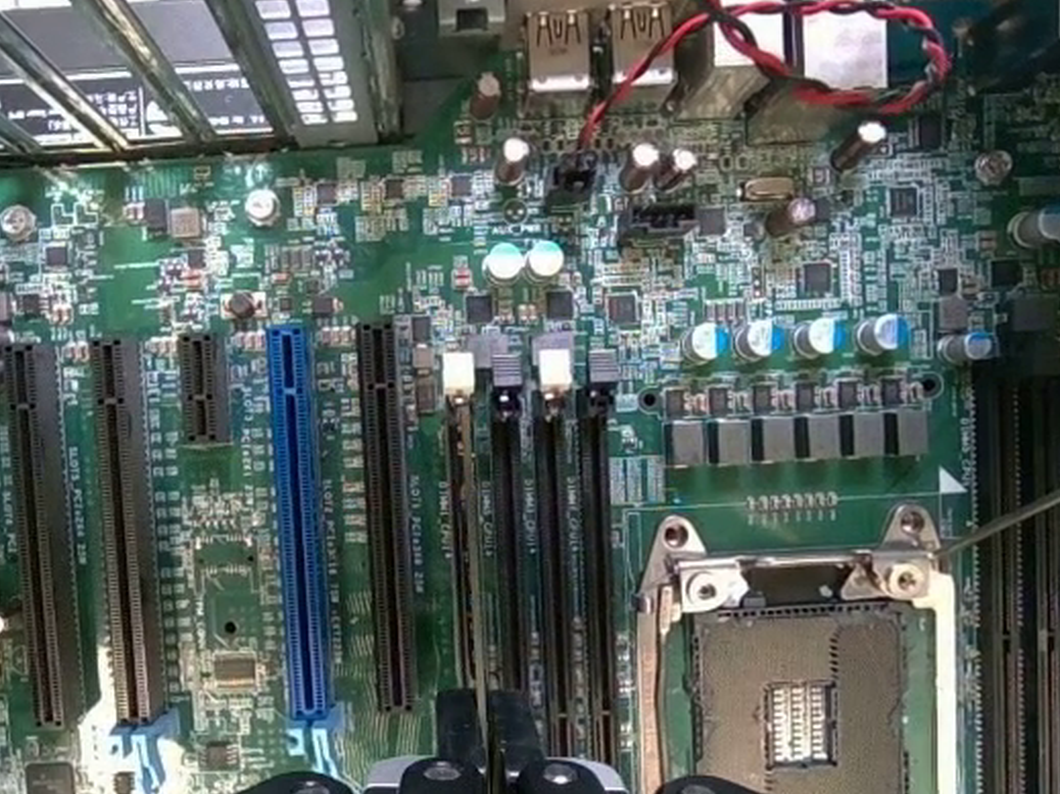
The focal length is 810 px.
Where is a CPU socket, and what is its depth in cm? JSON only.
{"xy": [803, 703], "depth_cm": 19.3}
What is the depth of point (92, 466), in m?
0.195
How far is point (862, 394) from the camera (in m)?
0.190
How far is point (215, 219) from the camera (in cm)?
19.2
